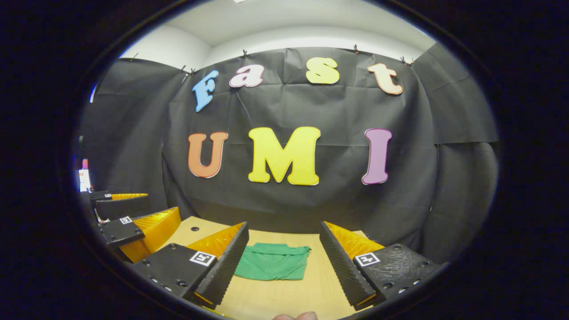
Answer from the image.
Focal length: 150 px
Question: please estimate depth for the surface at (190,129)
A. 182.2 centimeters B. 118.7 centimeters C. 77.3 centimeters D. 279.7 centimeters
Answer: C

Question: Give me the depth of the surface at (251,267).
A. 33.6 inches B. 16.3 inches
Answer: B

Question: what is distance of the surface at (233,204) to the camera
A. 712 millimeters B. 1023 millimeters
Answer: A

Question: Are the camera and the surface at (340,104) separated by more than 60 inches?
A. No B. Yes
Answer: A

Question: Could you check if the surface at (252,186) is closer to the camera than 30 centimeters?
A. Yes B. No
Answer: B

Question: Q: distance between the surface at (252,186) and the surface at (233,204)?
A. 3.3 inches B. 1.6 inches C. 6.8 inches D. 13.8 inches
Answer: C

